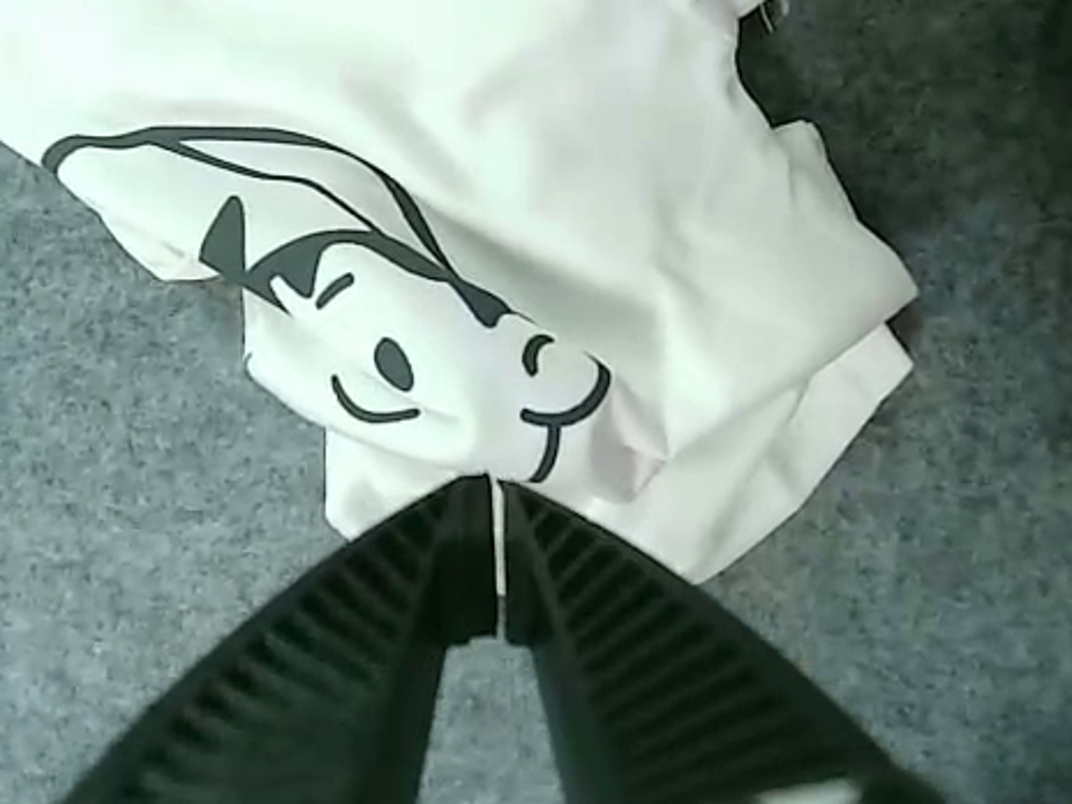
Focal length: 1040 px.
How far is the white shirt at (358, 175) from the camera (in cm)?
20.5
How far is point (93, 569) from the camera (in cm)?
27.7
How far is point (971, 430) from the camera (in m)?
0.232
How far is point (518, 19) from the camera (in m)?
0.206
